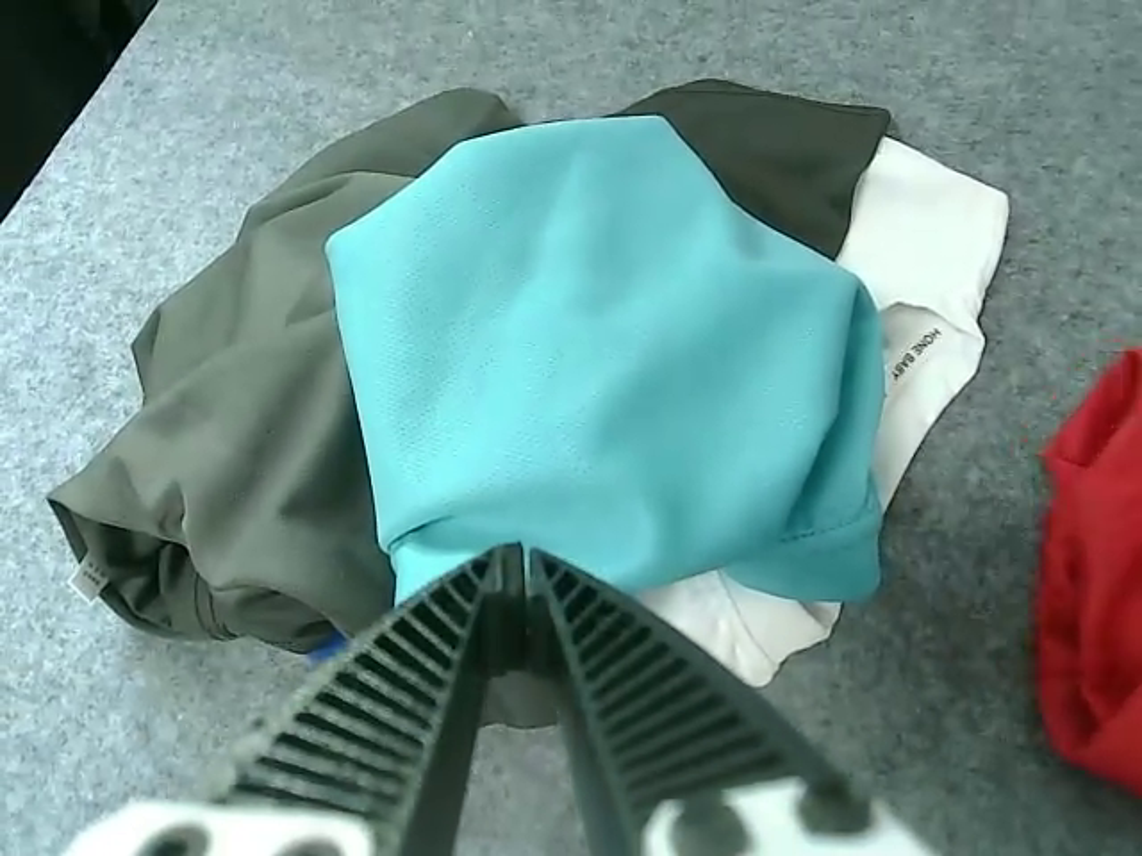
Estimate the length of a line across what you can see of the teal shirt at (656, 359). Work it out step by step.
Physical span ≈ 15.8 cm
Opposite edges: (347, 359), (880, 359)
Apparent span = 880 − 347 = 533 px
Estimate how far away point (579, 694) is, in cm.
9.7
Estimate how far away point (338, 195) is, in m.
0.312
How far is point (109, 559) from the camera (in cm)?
29.8
